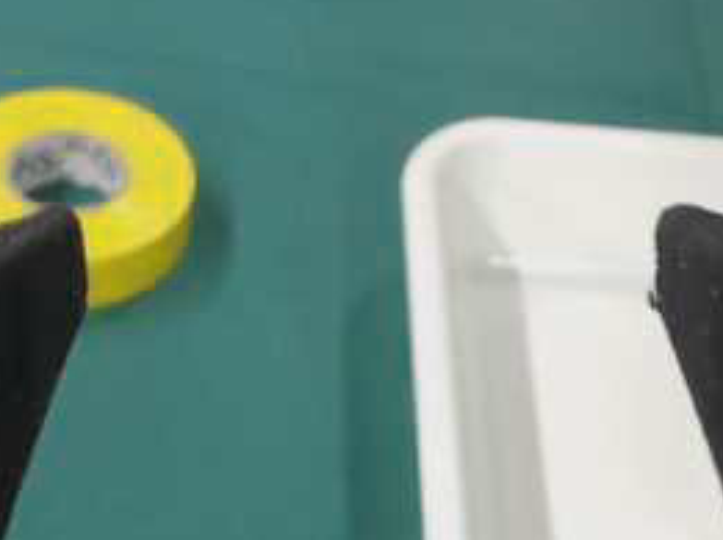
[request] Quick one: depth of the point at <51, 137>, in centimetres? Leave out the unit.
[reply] 50.1
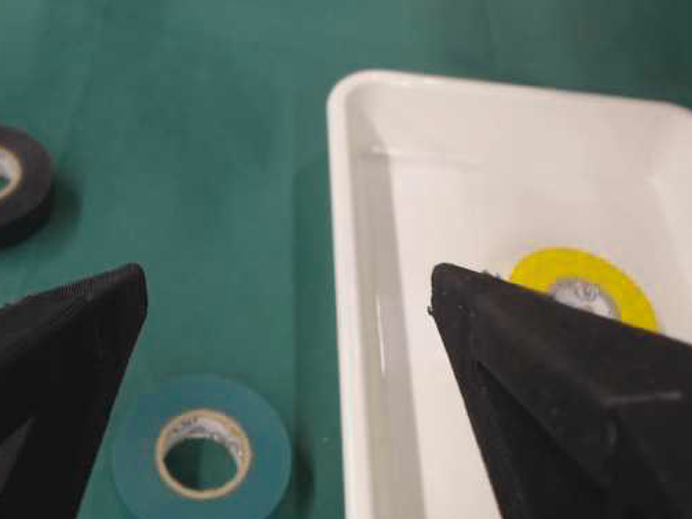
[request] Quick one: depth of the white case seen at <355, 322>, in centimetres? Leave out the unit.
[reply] 36.9
